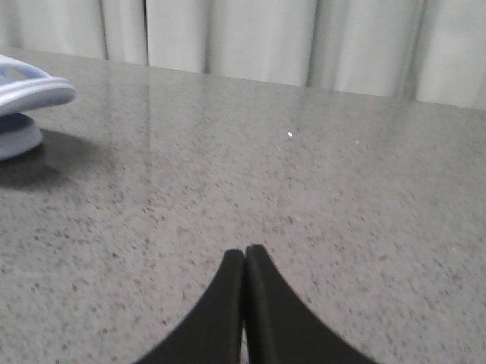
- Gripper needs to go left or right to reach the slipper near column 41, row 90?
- Left.
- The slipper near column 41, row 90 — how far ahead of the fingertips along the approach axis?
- About 0.159 m.
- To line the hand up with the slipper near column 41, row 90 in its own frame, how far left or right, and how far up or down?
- 0.135 m to the left / 0.035 m up.
